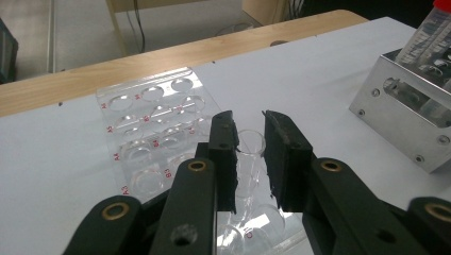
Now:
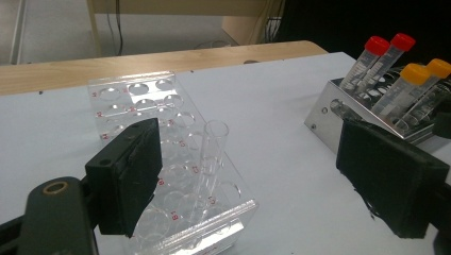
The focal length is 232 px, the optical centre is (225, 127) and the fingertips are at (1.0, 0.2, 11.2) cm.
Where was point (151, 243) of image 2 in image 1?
out of view
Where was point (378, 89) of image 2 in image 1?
[448, 58]
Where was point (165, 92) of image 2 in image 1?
[182, 94]
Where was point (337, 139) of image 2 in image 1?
[396, 126]
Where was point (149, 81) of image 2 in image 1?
[164, 82]
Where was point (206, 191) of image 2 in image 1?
[242, 219]
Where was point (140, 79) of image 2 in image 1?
[154, 80]
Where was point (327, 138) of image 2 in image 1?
[380, 126]
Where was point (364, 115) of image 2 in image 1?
[433, 94]
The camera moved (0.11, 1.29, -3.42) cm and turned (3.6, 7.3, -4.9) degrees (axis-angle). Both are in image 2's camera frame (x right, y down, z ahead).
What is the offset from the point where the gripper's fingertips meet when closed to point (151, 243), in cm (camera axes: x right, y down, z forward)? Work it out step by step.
Same point in image 1: out of view, so can't triangulate
Depth by eye ~ 11.9 cm
Right of the camera = (x - centre x) * depth / focal length = (151 - 225) * 11.9 / 232 = -3.8 cm
Down from the camera = (y - centre y) * depth / focal length = (243 - 127) * 11.9 / 232 = 6.0 cm
Offset = (right, down, depth) - fingertips = (-3.8, 6.0, 11.9) - (1.0, 0.2, 11.2) = (-4.8, 5.8, 0.7) cm
Between the fingers? no
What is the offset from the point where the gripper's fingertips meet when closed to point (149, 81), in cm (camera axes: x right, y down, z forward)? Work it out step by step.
Same point in image 1: (164, 82)
Lens distortion: small
Corrected for the turn = (164, 82) rotated by (-3.6, -7.3, 4.9) degrees = (136, 89)
Parallax in x = 136 - 149 = -13 px
Pixels from centre = 136 - 225 = -89 px
Depth = (focal length * move right - pixels from centre * move ahead) / parallax = (232 * 0.11 - (-89) * (-3.42)) / (-13) = (25.52 - 304.38) / (-13) = -278.86 / (-13) = 21.5 cm
Right of the camera = (x - centre x) * depth / focal length = (149 - 225) * 21.5 / 232 = -7.0 cm
Down from the camera = (y - centre y) * depth / focal length = (81 - 127) * 21.5 / 232 = -4.3 cm
Offset = (right, down, depth) - fingertips = (-7.0, -4.3, 21.5) - (1.0, 0.2, 11.2) = (-8.0, -4.5, 10.3) cm
Between the fingers? no
